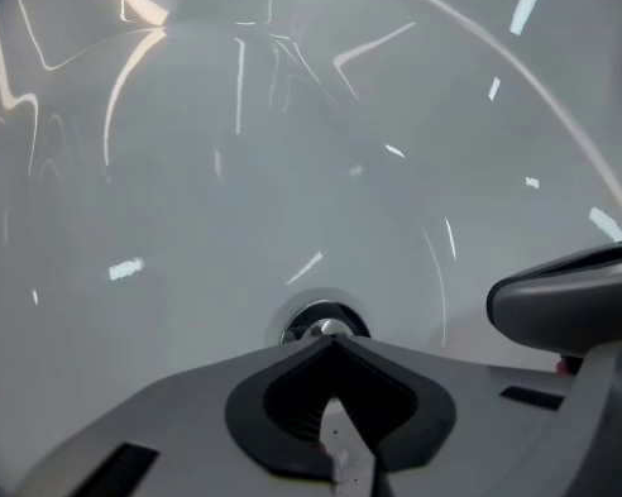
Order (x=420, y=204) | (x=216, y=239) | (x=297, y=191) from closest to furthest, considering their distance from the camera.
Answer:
(x=216, y=239) → (x=297, y=191) → (x=420, y=204)

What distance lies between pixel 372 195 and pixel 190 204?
0.502 ft

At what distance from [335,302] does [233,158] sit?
0.134m

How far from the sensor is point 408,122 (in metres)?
0.185

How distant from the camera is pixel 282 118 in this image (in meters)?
0.172

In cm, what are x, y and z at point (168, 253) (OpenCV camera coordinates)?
(-8.5, 0.3, 10.1)

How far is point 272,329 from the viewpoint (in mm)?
122

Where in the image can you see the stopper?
[323, 326]

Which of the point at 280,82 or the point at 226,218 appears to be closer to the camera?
the point at 226,218

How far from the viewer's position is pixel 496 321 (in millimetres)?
61

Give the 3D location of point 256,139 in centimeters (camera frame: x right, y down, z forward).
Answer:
(-4.9, -9.4, 15.1)

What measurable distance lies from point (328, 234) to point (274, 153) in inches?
3.29

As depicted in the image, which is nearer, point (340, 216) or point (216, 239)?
point (216, 239)

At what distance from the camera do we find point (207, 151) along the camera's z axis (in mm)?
131

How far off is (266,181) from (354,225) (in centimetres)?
8.0

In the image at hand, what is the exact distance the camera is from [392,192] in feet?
0.607

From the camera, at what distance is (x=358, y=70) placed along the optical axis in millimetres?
197

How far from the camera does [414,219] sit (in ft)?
0.595
